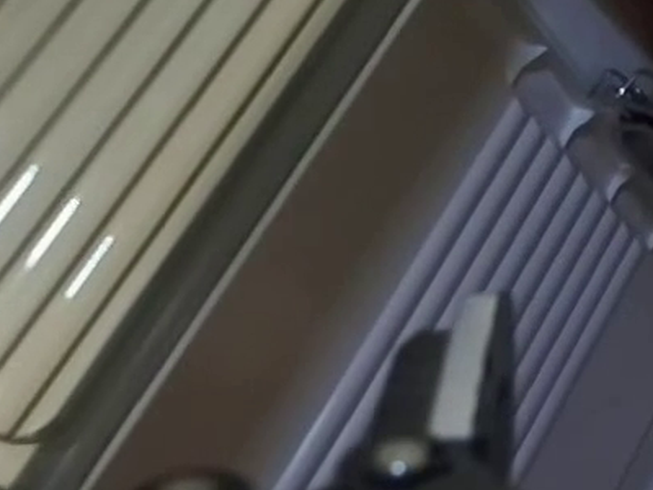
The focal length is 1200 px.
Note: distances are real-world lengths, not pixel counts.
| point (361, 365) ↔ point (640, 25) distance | 6in |
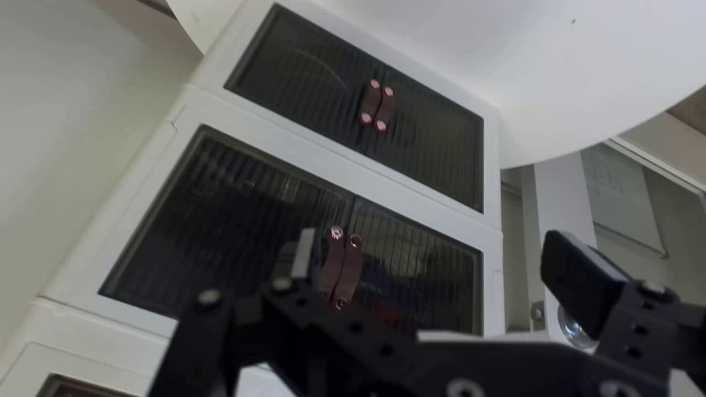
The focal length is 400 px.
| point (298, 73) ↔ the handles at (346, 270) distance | 12in |
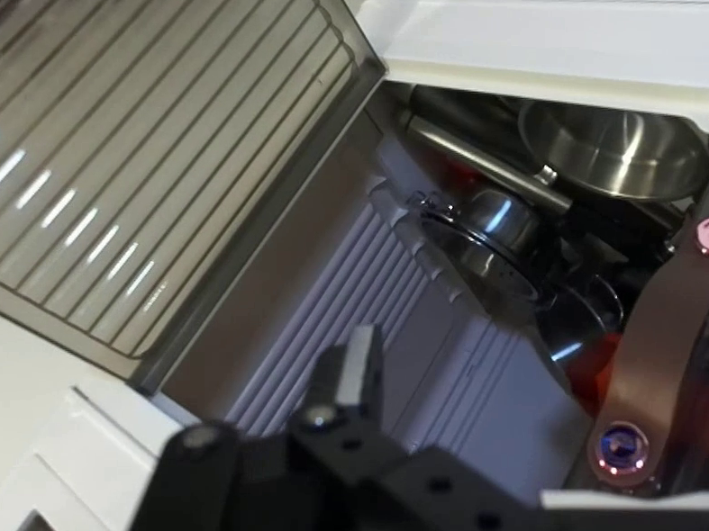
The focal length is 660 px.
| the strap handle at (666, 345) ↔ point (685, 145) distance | 6in |
